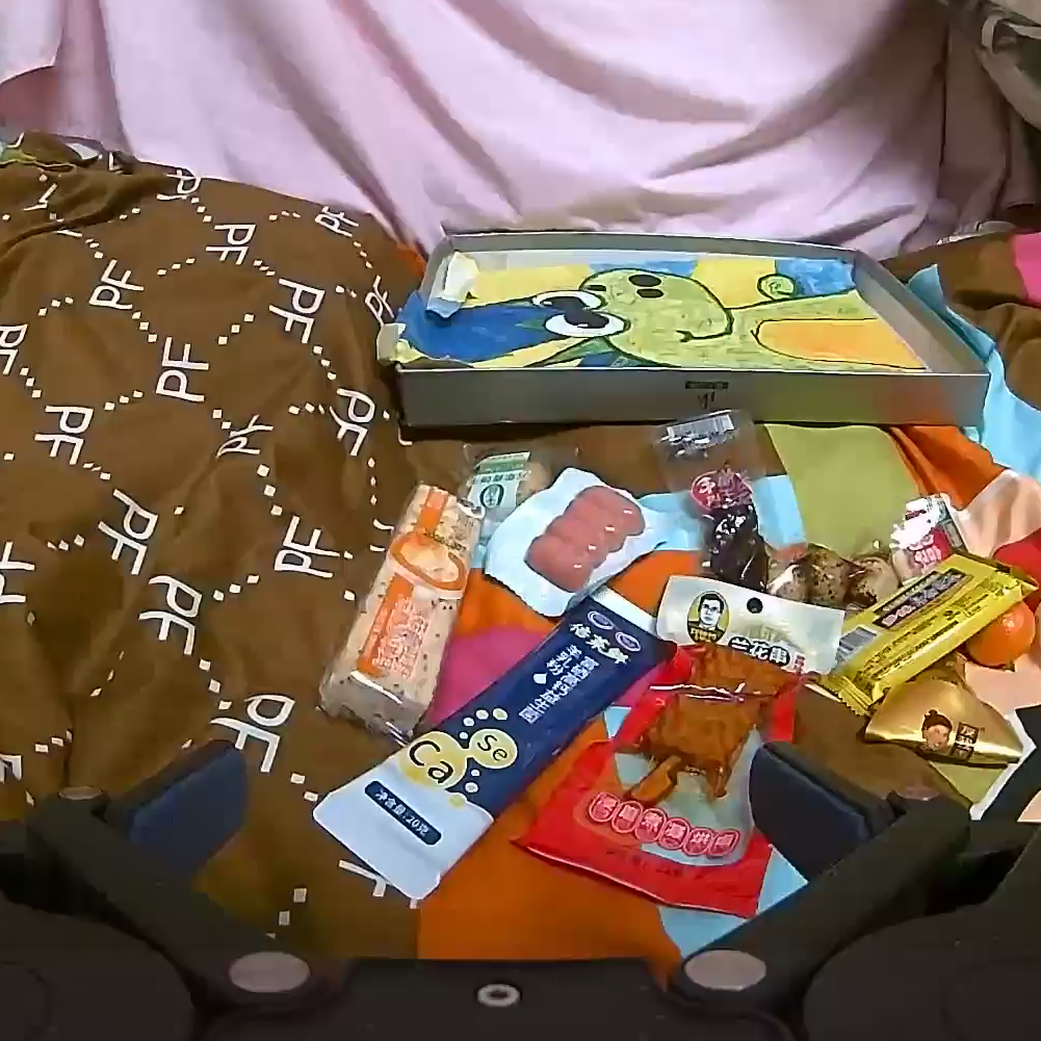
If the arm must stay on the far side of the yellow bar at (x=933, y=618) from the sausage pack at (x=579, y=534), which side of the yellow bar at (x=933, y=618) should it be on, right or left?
Right.
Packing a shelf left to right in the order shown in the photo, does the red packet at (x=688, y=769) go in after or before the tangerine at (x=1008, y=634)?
Before.
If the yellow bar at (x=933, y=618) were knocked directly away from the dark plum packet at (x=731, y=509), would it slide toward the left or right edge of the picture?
Right.
